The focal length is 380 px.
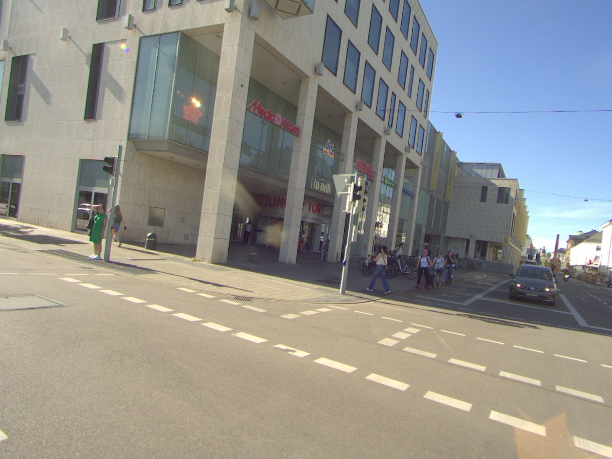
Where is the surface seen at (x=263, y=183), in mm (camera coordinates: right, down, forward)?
(-2559, -2704, 23237)

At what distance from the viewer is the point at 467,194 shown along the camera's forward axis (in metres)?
61.9

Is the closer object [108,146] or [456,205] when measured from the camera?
[108,146]

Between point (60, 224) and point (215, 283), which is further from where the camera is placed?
point (60, 224)

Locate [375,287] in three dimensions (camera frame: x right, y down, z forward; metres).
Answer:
(2.49, 2.02, 13.41)

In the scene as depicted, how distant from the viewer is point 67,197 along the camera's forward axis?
19459 mm

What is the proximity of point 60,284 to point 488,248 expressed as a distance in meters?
66.1

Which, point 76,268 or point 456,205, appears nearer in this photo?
point 76,268

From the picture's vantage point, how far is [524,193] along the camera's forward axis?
62247 mm

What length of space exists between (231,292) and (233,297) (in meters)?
0.45

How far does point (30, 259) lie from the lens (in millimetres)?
10977

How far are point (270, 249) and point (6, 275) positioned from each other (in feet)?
73.5

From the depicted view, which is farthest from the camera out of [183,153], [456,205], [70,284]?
[456,205]

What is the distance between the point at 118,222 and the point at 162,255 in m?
2.31

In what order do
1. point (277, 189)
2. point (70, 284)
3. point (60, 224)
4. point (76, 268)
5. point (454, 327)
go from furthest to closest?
1. point (277, 189)
2. point (60, 224)
3. point (76, 268)
4. point (454, 327)
5. point (70, 284)

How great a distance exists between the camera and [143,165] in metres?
18.4

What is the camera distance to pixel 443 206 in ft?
209

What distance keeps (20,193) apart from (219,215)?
1401 centimetres

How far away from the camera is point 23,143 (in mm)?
21675

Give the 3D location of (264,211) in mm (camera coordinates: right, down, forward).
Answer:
(-3266, -1374, 30543)

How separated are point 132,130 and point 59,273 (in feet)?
33.5

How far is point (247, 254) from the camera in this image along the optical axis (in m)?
21.7

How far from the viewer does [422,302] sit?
1243 centimetres
